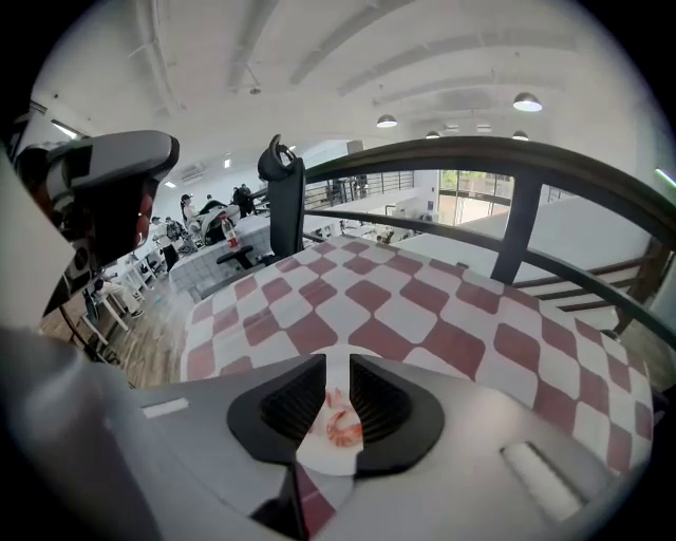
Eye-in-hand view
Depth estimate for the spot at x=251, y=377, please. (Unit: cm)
6.6 cm
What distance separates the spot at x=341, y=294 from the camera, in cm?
32.0 cm
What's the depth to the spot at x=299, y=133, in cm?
309.5 cm
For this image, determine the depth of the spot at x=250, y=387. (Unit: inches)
2.3 in
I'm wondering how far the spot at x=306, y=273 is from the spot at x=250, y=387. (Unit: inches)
14.2 in
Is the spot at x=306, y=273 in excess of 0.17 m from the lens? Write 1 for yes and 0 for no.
1
